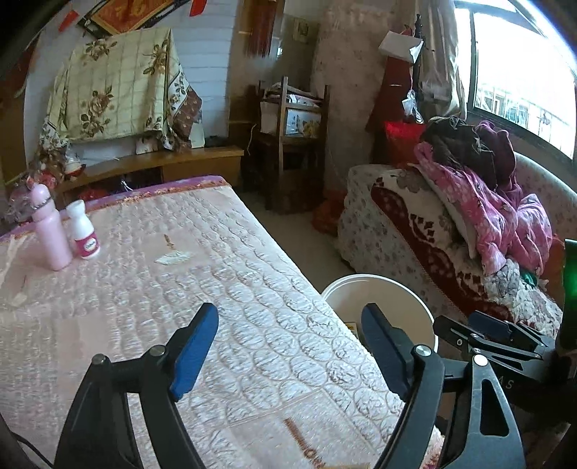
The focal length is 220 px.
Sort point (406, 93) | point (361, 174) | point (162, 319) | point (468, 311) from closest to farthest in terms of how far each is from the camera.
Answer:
point (162, 319) → point (468, 311) → point (361, 174) → point (406, 93)

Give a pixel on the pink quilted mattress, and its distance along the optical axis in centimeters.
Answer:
(224,274), 31.7 centimeters

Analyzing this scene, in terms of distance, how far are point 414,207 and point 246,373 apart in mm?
682

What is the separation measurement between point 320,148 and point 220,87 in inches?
34.72

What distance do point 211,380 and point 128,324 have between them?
0.135 m

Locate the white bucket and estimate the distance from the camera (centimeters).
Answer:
[379, 285], 47.1 centimeters

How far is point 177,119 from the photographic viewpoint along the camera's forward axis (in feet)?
3.606

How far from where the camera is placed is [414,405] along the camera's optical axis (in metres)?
0.045

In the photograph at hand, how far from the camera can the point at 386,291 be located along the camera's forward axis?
470mm

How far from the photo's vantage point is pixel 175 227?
1.354ft

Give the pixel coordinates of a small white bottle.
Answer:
[84,235]

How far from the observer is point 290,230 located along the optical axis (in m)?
1.318

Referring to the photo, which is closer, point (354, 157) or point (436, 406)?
point (436, 406)

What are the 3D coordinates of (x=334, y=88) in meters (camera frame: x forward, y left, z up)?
(1.261, -0.335, 1.135)

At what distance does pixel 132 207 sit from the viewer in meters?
0.472

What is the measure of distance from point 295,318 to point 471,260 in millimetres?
585

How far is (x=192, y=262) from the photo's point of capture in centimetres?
33.4

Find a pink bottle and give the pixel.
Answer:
(51, 231)

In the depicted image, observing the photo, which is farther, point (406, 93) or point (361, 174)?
point (406, 93)

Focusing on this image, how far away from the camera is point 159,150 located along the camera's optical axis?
4.150 ft

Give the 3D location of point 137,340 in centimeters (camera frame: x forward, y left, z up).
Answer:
(20.3, 18.0, -11.0)
